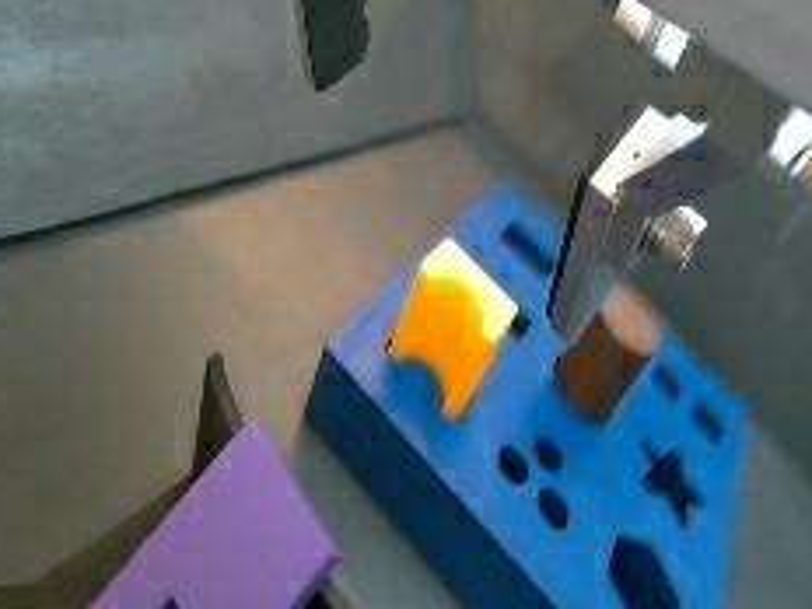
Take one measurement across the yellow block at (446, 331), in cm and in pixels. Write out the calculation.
True size ≈ 5.6 cm
Edges: (419, 358), (494, 284)
Size in pixels = √((494 - 419)² + (358 - 284)²) = 105 px
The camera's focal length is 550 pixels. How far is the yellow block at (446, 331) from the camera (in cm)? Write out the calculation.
Distance from the camera = focal length · true size / size in pixels = 550 · 5.6 / 105 = 29.3 cm
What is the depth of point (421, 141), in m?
0.55
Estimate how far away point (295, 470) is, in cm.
30.2
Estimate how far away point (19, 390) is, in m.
0.27
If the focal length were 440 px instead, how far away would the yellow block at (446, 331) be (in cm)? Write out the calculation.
Distance from the camera = focal length · true size / size in pixels = 440 · 5.6 / 105 = 23.5 cm
